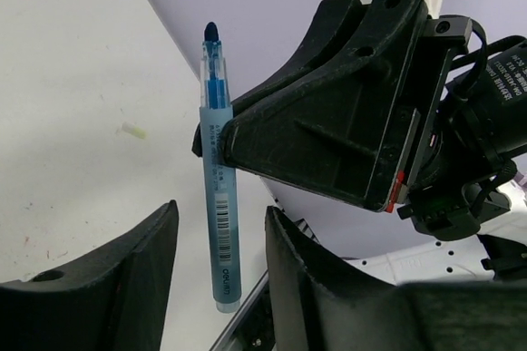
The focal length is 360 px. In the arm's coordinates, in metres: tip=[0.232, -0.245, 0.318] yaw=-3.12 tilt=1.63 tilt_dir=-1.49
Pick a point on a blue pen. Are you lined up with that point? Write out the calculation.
Blue pen: at (219, 178)
Spot straight below the gripper: (221, 212)
Gap right in the picture ≈ -0.021 m
Gap up in the picture ≈ -0.010 m, after correcting for the viewing angle (in raw pixels, the point is above the landing spot)
Picture right, in the arm's axes = (cos(yaw), sin(yaw)) = (cos(-3.12), sin(-3.12)) = (-1.000, -0.022)
Picture up, in the arm's axes = (-sin(yaw), cos(yaw)) = (0.022, -1.000)
Move = gap right × picture right + gap up × picture up = -0.021 × (-1.000, -0.022) + (-0.010) × (0.022, -1.000) = (0.021, 0.010) m
Target = tip + move = (0.232, -0.245) + (0.021, 0.010) = (0.253, -0.235) m
Length of the move = √(0.021² + 0.010²) = 0.023 m
Lined up (within 0.02 m)? 0.023 ≥ 0.02, so no
